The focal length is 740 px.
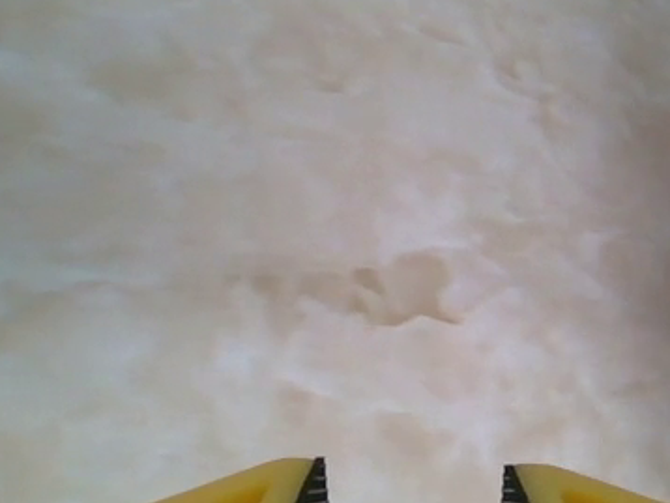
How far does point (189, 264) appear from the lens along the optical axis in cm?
23.1

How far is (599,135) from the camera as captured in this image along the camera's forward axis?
0.321 meters

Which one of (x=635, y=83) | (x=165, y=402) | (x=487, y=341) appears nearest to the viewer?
(x=165, y=402)

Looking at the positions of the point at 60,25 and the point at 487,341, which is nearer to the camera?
the point at 60,25

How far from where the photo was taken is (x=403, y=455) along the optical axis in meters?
0.250

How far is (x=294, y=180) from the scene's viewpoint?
25.1 centimetres

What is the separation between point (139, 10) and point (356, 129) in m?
0.082

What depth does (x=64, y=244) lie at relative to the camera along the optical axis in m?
0.217

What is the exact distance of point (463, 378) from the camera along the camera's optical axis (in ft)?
0.872

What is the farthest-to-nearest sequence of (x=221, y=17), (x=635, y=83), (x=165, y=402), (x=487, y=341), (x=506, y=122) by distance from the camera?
(x=635, y=83) → (x=506, y=122) → (x=487, y=341) → (x=221, y=17) → (x=165, y=402)

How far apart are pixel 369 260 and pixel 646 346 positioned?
0.458 ft

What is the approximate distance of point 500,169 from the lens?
29.2 centimetres

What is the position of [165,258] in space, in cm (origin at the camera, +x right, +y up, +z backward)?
(-5.0, -0.2, -22.8)

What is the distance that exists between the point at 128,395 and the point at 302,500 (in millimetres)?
145

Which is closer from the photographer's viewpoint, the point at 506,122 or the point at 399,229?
the point at 399,229

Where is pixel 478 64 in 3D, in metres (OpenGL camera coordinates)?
(0.059, 0.077, -0.297)

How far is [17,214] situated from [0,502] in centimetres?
7.6

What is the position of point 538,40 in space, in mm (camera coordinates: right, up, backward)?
(90, 93, -315)

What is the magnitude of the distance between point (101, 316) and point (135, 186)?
1.59 inches

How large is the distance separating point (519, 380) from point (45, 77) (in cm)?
19.2

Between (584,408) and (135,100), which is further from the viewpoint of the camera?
(584,408)

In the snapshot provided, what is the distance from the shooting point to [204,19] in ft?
0.813

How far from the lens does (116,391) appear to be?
21.5cm
